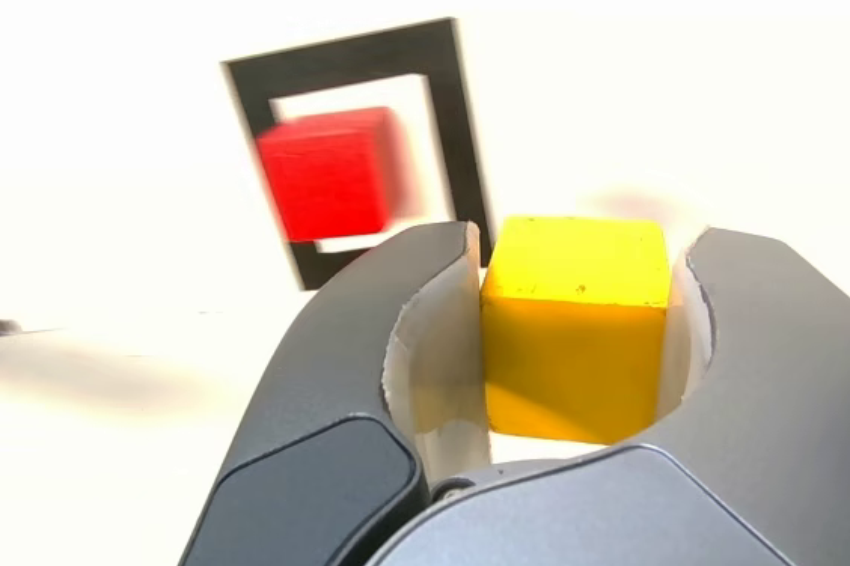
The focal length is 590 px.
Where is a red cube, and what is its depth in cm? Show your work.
Pixel: (330, 166)
Edges: (324, 115), (339, 236)
Size in the image = √((339 − 324)² + (236 − 115)²) = 122 px
True size ≈ 4.8 cm
Depth = focal length × true size / size in the image = 590 × 4.8 / 122 = 23.2 cm
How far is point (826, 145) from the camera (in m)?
0.236
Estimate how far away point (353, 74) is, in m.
0.235
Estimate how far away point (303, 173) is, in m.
0.214
